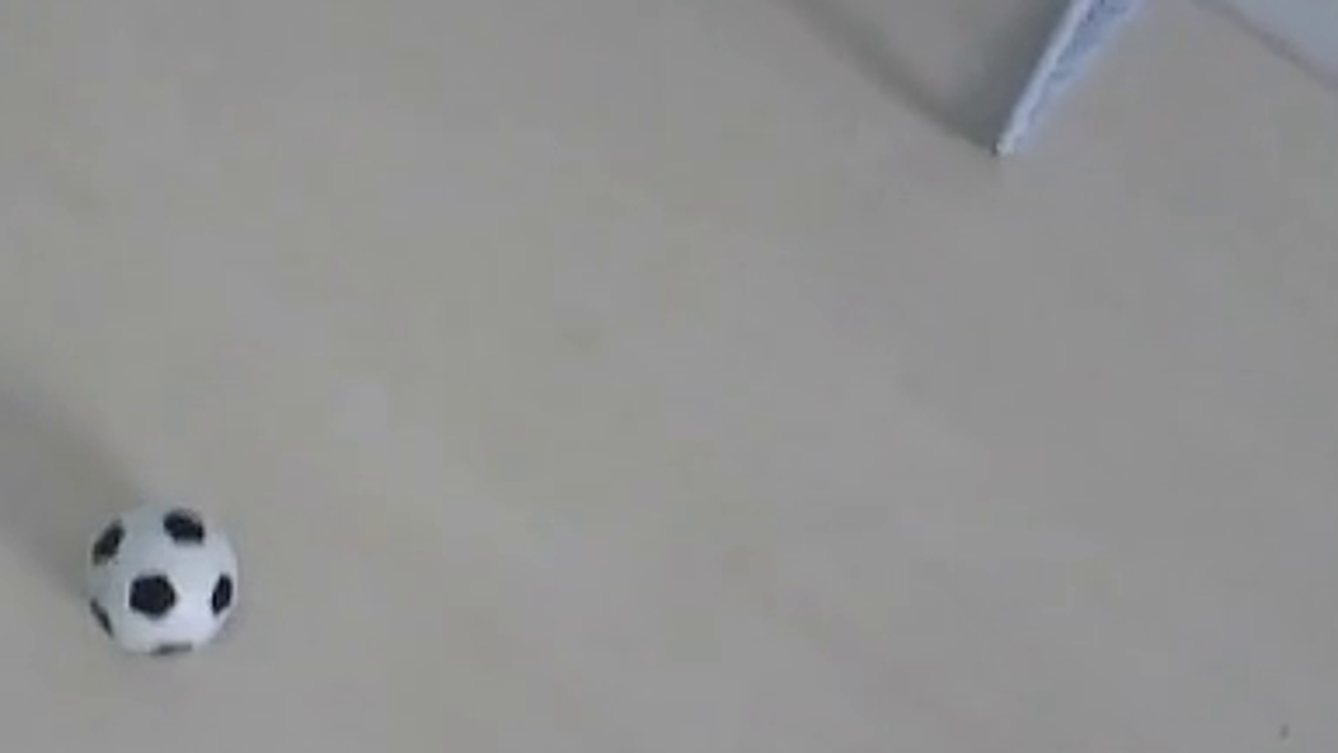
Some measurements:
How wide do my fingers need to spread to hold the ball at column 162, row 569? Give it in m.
0.034 m

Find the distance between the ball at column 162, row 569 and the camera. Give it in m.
0.401 m

